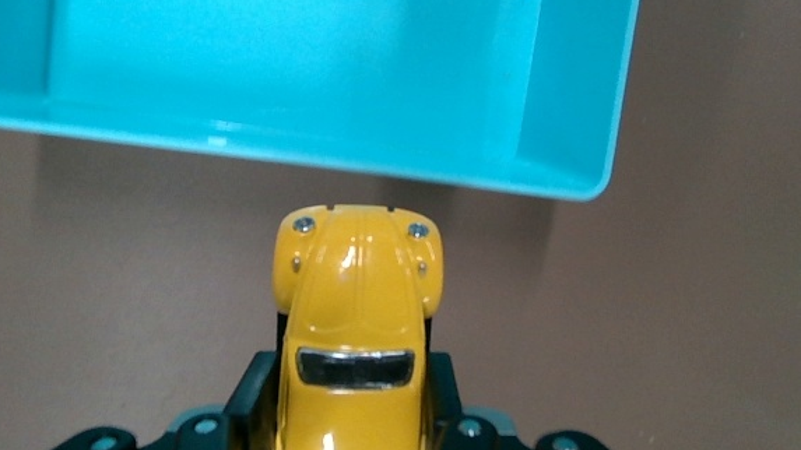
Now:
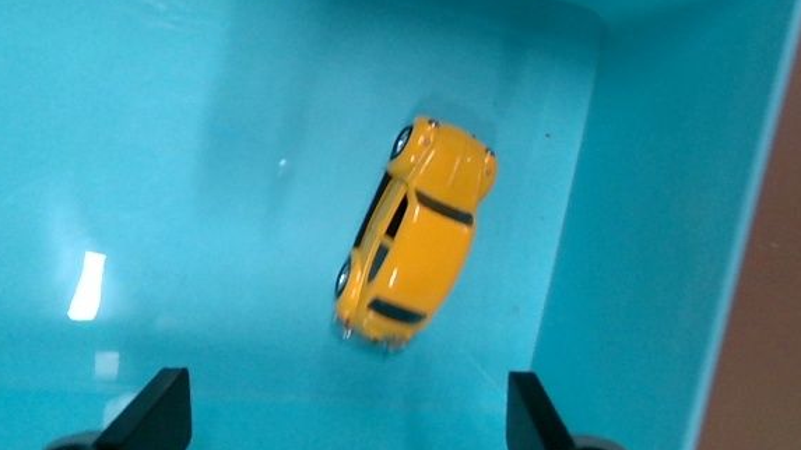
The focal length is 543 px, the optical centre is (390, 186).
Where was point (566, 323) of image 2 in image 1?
[542, 85]
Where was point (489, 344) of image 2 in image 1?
[484, 114]
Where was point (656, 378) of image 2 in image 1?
[595, 81]
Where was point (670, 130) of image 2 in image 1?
out of view
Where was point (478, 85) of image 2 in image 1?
out of view
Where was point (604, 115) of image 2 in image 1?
out of view
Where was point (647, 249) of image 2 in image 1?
out of view
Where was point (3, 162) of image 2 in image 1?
out of view
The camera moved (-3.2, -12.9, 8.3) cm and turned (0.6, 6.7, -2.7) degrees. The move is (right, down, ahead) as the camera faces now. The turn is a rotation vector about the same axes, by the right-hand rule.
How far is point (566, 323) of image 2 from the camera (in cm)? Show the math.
Match in image 1: (542, 85)
Lens distortion: small
With the camera's turn undone = (542, 85) rotated by (-0.6, -6.7, 2.7) degrees = (479, 99)
Parallax in y = 99 - 323 = -224 px
Pixels from centre = 99 - 186 = -87 px
Depth = (focal length · move down - pixels from centre · move ahead) / parallax = (543 · (-12.9) - (-87) · 8.3) / (-224) = (-7004.7 - (-722.1)) / (-224) = -6282.6 / (-224) = 28.0 cm
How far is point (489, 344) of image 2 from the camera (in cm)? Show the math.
Match in image 1: (484, 114)
Lens distortion: small
With the camera's turn undone = (484, 114) rotated by (-0.6, -6.7, 2.7) degrees = (423, 124)
Parallax in y = 124 - 344 = -220 px
Pixels from centre = 124 - 186 = -62 px
Depth = (focal length · move down - pixels from centre · move ahead) / parallax = (543 · (-12.9) - (-62) · 8.3) / (-220) = (-7004.7 - (-514.6)) / (-220) = -6490.1 / (-220) = 29.5 cm
